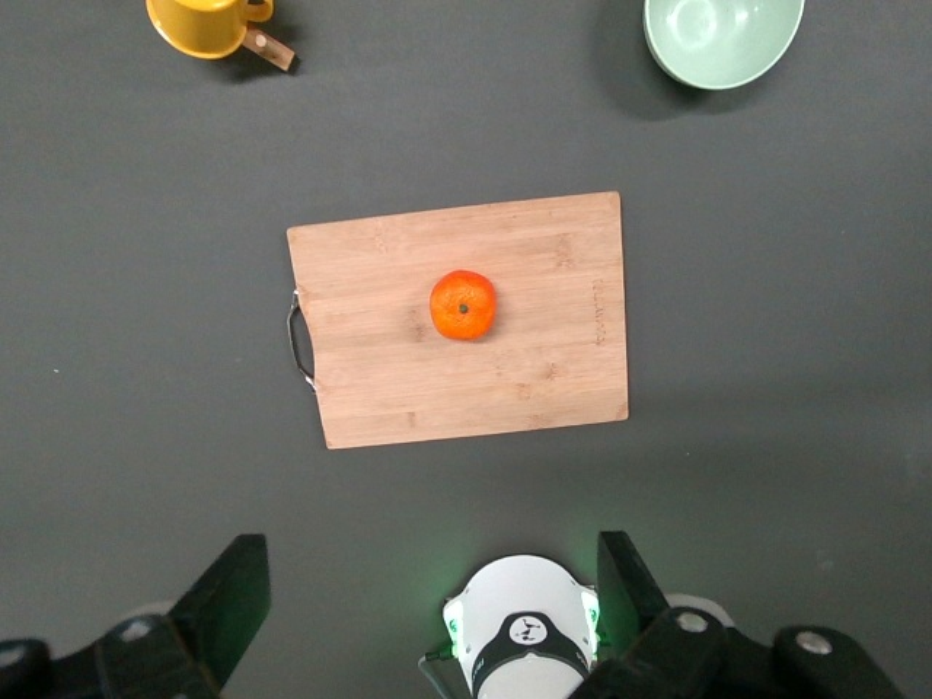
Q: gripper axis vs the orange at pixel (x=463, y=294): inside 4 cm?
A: No
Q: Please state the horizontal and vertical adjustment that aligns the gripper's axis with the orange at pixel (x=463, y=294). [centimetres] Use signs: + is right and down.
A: [+0.4, -8.6]
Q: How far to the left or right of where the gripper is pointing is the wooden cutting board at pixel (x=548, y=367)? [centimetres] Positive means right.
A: +9.1
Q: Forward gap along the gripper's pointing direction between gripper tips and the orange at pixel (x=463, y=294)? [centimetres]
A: 36.3
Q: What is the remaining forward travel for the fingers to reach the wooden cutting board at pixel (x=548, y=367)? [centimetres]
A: 43.2
